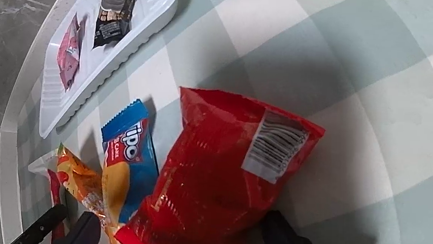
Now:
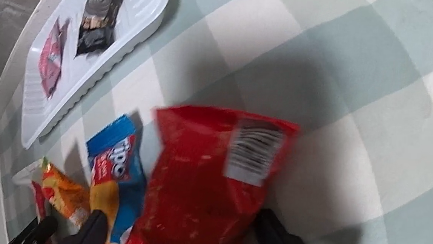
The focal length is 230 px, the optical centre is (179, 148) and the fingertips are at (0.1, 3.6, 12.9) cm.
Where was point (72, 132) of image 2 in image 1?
[88, 121]
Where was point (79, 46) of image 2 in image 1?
[96, 38]
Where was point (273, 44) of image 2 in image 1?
[279, 29]
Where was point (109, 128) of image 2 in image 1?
[123, 112]
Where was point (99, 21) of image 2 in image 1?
[115, 14]
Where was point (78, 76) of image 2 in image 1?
[95, 67]
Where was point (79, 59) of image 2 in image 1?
[96, 51]
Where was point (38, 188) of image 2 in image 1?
[53, 176]
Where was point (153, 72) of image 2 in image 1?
[167, 61]
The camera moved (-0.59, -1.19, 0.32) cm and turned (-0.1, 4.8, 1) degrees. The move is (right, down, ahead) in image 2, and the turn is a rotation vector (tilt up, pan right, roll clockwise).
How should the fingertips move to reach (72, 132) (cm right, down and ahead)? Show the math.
Same point in image 1: (88, 121)
Lens distortion: too large to triangulate
Depth by eye ≈ 24.0 cm
Right of the camera ≈ -12.1 cm
Down from the camera ≈ -1.7 cm
From the fingertips = (right, down, depth) - fingertips = (-12.1, -1.7, 24.0) - (0.1, 3.6, 12.9) = (-12.2, -5.3, 11.1) cm
Between the fingers? no
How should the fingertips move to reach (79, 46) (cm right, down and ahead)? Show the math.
Same point in image 1: (96, 38)
Lens distortion: large, but it has little effect on this depth
With the camera's turn undone = (96, 38) rotated by (0.1, -4.8, -1) degrees = (71, 35)
Parallax in y = 35 - 46 = -11 px
Pixels from centre = 35 - 148 = -113 px
Depth = (focal length * move down - pixels from centre * move ahead) / parallax = (230 * (-1.19) - (-113) * 0.32) / (-11) = (-273.7 - (-36.16)) / (-11) = -237.54 / (-11) = 21.6 cm
Right of the camera ≈ -10.8 cm
Down from the camera ≈ -11.0 cm
From the fingertips = (right, down, depth) - fingertips = (-10.8, -11.0, 21.6) - (0.1, 3.6, 12.9) = (-10.9, -14.6, 8.7) cm
Between the fingers? no
